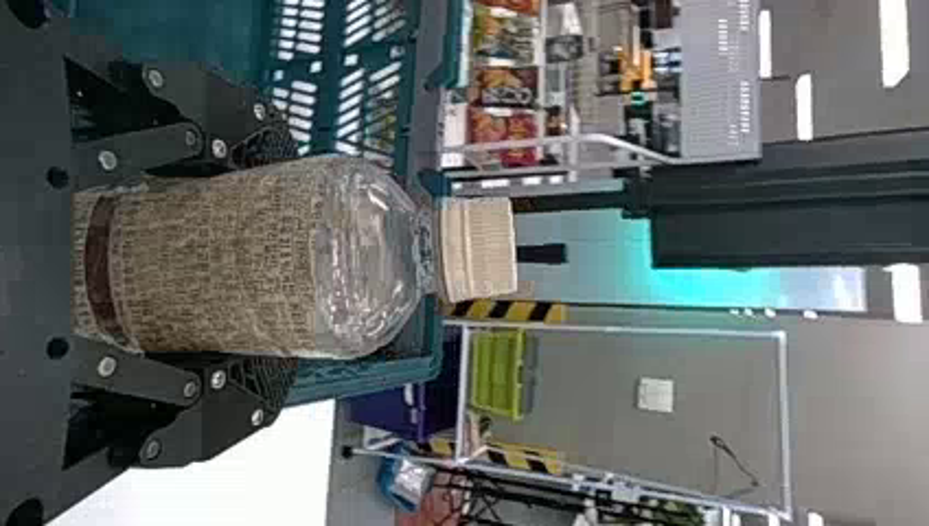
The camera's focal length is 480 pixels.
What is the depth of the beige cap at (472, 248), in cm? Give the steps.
Actual size ~ 2.2 cm
Endpoints: (443, 250), (513, 246)
Size in the image = sqrt((513 - 443)**2 + (250 - 246)**2) = 70 px
Distance = focal length * actual size / size in the image = 480 * 2.2 / 70 = 15.1 cm
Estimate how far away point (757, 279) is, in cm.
184.0
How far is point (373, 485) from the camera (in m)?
2.185
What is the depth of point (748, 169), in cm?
124.5
